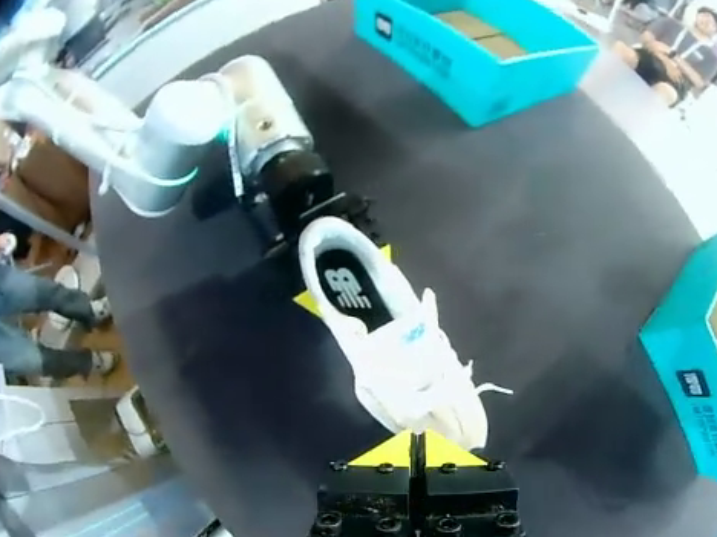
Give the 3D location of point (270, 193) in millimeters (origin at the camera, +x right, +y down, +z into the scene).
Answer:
(-89, -75, 308)

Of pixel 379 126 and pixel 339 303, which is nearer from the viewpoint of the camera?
pixel 339 303

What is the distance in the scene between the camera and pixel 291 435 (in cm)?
34.5

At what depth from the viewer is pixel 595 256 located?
381 mm

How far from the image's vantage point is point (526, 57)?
332mm

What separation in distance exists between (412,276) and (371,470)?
0.322 m

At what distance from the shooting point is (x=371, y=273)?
349 millimetres

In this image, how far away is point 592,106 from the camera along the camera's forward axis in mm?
478

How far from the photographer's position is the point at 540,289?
0.373 meters

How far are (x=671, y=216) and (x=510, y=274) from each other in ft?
1.343

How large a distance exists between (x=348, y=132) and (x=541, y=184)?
30.3cm

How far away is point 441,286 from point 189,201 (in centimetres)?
40.5

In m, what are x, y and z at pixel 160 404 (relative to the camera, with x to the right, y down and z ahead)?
(-0.294, 0.175, 0.368)

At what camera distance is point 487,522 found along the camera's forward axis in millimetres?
57

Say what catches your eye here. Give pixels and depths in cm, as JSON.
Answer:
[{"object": "black table", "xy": [566, 213], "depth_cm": 40.4}, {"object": "dark insole", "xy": [354, 289], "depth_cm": 35.5}]

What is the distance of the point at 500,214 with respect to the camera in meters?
0.409

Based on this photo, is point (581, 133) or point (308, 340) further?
point (581, 133)

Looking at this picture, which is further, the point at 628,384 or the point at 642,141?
the point at 642,141
